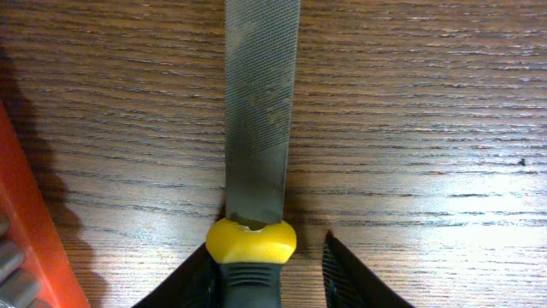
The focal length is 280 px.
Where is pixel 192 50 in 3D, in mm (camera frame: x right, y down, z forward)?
(-21, -27, 72)

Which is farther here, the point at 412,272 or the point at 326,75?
the point at 412,272

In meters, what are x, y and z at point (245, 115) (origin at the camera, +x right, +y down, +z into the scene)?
(-0.007, -0.010, 0.068)

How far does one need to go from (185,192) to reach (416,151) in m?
0.07

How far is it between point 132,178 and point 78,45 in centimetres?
4.0

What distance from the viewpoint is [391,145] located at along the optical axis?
8.1cm

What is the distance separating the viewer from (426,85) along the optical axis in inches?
2.92

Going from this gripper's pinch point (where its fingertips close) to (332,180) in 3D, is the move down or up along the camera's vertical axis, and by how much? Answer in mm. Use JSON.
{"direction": "up", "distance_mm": 26}

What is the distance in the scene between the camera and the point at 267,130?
0.07m

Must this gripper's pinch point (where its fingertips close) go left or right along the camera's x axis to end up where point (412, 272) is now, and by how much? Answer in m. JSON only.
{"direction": "right", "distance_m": 0.051}

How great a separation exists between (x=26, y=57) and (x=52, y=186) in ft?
0.13

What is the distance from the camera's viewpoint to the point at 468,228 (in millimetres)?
91

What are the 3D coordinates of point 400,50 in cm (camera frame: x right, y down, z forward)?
(3.2, -2.7, 7.0)

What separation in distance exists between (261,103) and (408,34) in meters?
0.04

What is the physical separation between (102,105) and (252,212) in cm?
5.2

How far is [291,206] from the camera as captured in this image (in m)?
0.09

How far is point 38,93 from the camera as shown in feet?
0.25

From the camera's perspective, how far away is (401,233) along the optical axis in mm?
93

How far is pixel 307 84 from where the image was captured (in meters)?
0.07

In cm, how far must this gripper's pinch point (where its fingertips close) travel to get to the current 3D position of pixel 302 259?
1.2

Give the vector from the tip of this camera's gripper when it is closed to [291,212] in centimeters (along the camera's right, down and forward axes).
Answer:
(0.6, -1.5, -0.5)

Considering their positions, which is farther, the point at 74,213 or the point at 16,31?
the point at 74,213

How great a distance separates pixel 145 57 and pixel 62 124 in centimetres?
3.4

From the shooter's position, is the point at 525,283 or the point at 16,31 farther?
the point at 525,283

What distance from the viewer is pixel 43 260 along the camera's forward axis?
8.9cm
